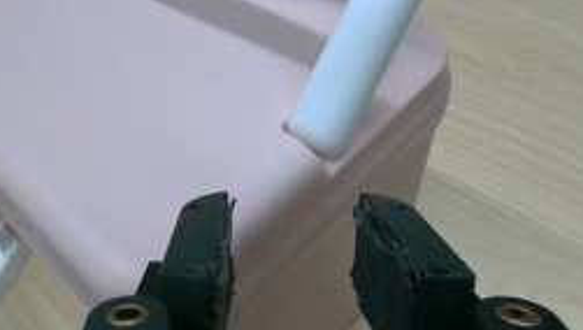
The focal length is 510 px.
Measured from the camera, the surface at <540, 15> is 45.2 centimeters away.
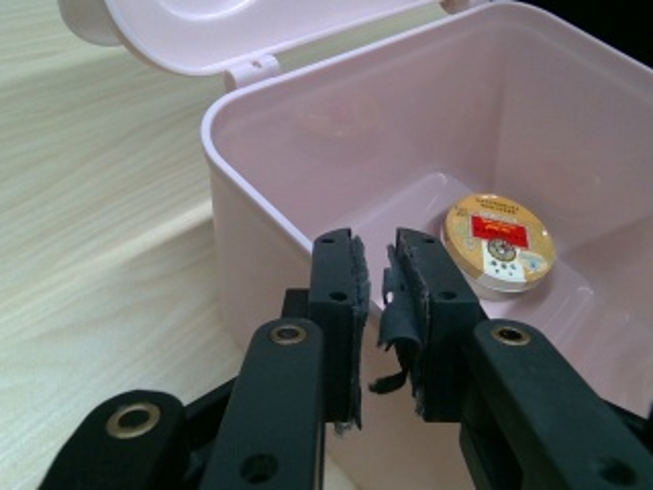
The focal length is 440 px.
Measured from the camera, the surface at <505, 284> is 25.2 centimeters away.
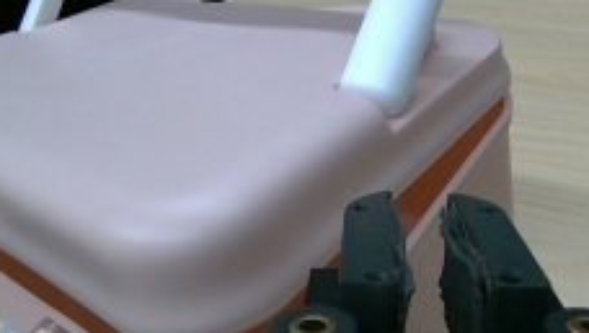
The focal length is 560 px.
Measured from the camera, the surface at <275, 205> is 13.4 centimeters away.
